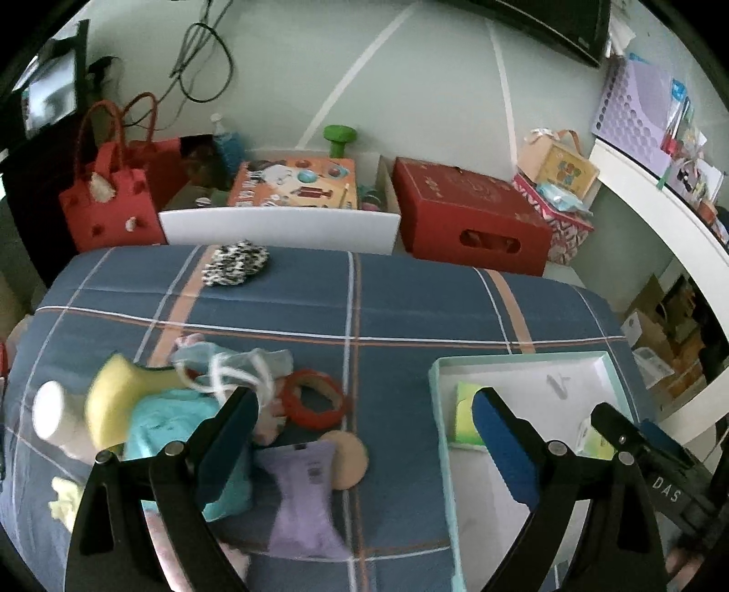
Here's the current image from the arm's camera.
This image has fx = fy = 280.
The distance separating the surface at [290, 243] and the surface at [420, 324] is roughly 241 mm.
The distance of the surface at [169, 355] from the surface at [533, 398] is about 409 mm.
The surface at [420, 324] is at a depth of 324 mm.
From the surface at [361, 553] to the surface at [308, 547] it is 44 mm.
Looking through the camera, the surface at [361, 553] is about 163 mm away.
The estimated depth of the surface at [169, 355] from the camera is 248 mm.
